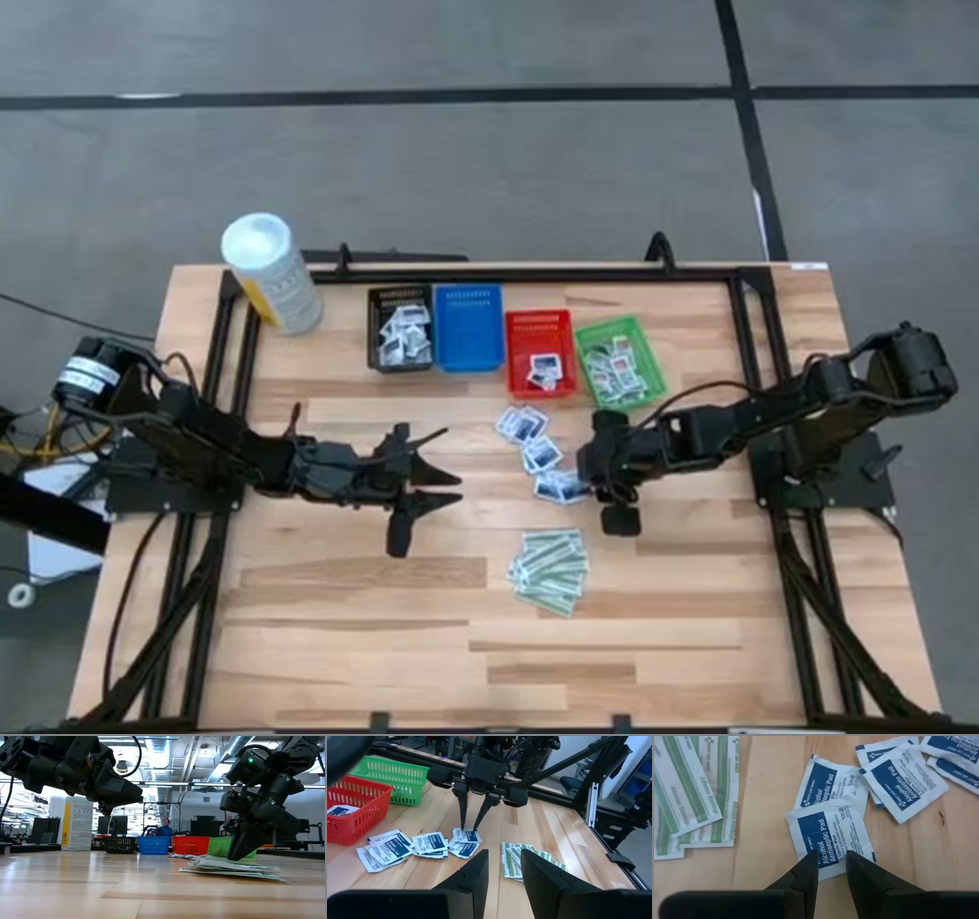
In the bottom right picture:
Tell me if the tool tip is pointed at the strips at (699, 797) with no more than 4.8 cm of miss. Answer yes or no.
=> no
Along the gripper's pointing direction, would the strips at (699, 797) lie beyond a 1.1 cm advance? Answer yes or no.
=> yes
